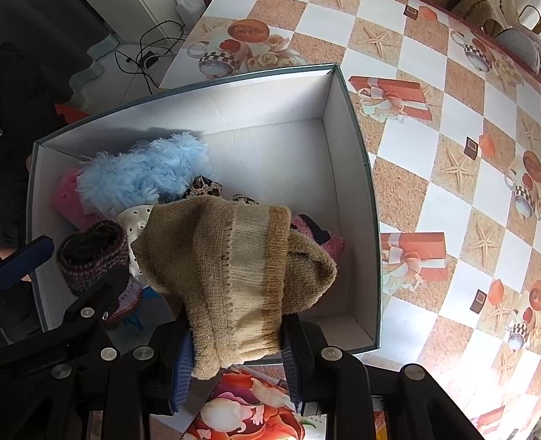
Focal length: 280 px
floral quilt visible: no
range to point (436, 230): 0.26m
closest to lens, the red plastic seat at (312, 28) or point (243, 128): not in this picture
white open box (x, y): (366, 210)
